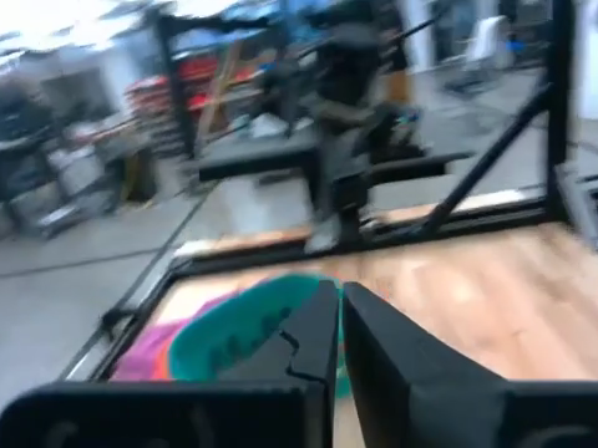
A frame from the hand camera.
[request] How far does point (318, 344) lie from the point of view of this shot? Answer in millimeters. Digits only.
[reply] 70
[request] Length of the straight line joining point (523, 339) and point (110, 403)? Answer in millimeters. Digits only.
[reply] 560
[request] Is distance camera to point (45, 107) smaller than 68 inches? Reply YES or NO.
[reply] NO
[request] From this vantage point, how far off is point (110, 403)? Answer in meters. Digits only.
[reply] 0.036
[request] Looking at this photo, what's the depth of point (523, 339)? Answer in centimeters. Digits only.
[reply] 49.4
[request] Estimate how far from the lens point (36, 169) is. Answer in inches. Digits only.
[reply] 150.0
